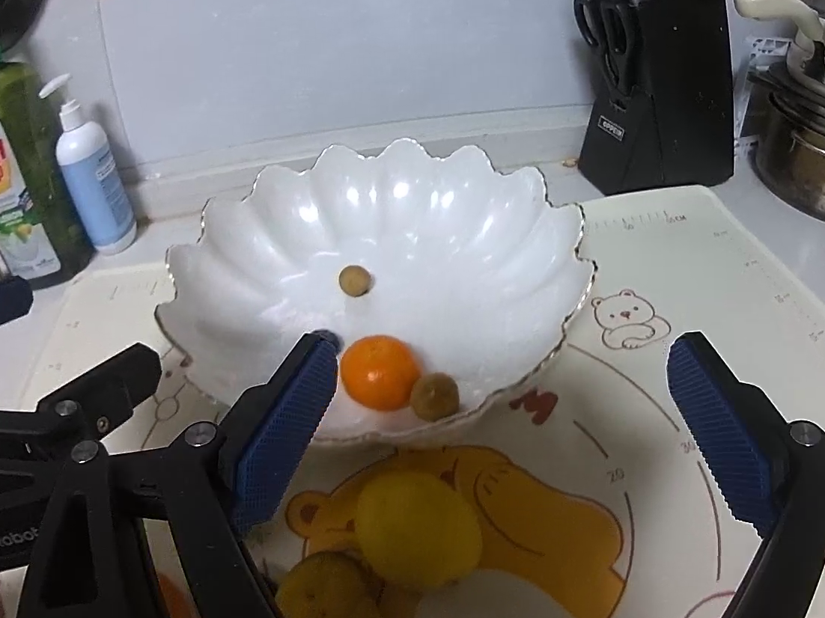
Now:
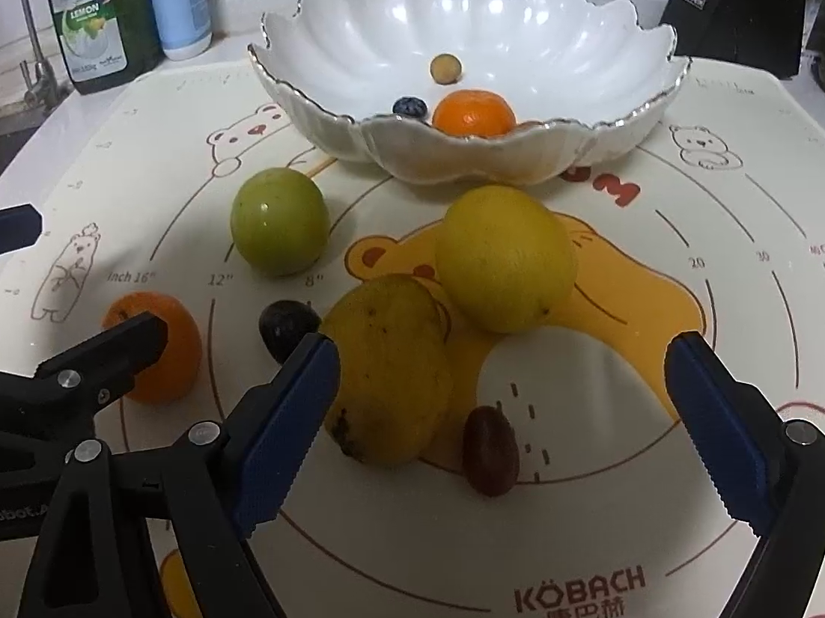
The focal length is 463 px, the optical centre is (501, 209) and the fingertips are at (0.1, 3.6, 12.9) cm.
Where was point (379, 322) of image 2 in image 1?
[318, 606]
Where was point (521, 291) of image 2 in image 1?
[432, 571]
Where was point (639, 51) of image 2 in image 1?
[548, 235]
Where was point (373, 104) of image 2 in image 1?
[287, 336]
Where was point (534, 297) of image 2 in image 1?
[443, 576]
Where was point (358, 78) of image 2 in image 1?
[272, 293]
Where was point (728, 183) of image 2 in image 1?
[653, 362]
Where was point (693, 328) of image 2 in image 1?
[610, 550]
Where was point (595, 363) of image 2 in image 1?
[517, 595]
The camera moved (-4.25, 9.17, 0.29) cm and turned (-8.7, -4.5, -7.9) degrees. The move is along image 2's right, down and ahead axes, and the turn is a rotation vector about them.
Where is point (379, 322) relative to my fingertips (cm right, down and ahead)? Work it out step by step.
Match in image 1: (318, 606)
Lens distortion: too large to triangulate
Depth ≈ 15.0 cm
Right of the camera ≈ -4.1 cm
Down from the camera ≈ 3.9 cm
From the fingertips = (right, down, depth) - fingertips = (-4.1, 3.9, 15.0) - (0.1, 3.6, 12.9) = (-4.2, 0.3, 2.1) cm
Between the fingers? no
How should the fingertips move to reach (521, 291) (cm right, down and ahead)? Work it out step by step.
Match in image 1: (432, 571)
Lens distortion: too large to triangulate
Depth ≈ 16.4 cm
Right of the camera = (x - centre x) · depth / focal length = (521 - 501) · 16.4 / 463 = 0.7 cm
Down from the camera = (y - centre y) · depth / focal length = (291 - 209) · 16.4 / 463 = 2.9 cm
From the fingertips = (right, down, depth) - fingertips = (0.7, 2.9, 16.4) - (0.1, 3.6, 12.9) = (0.6, -0.7, 3.5) cm
Between the fingers? no
